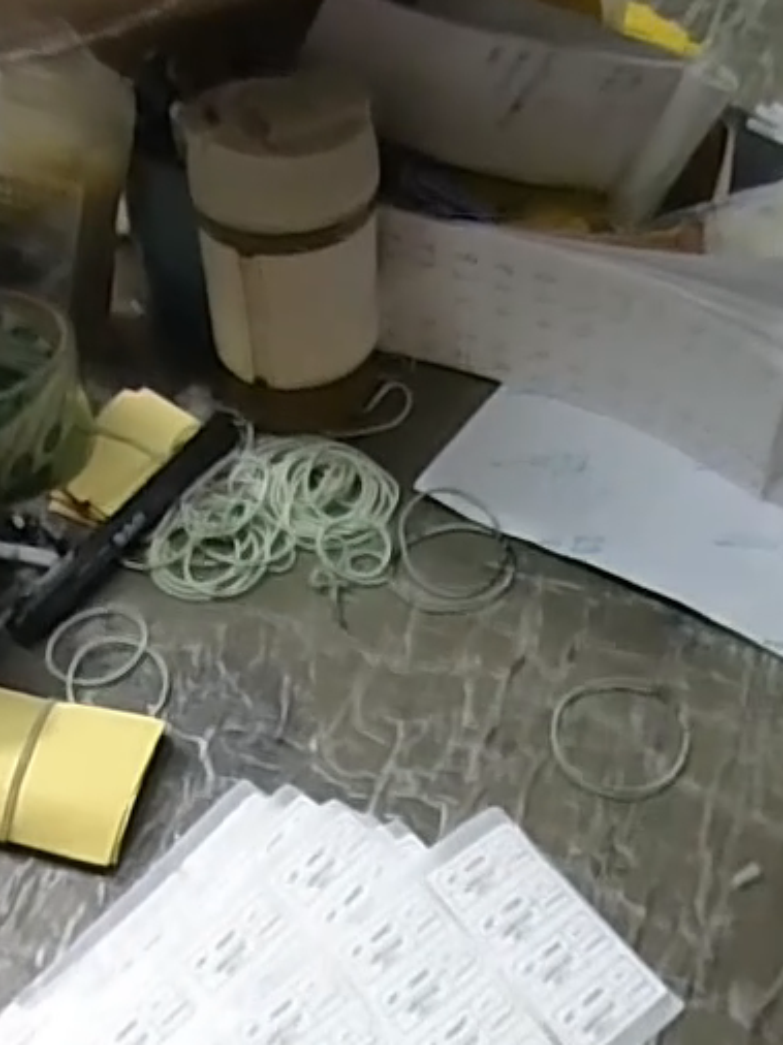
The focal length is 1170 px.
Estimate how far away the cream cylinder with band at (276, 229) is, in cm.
53.6
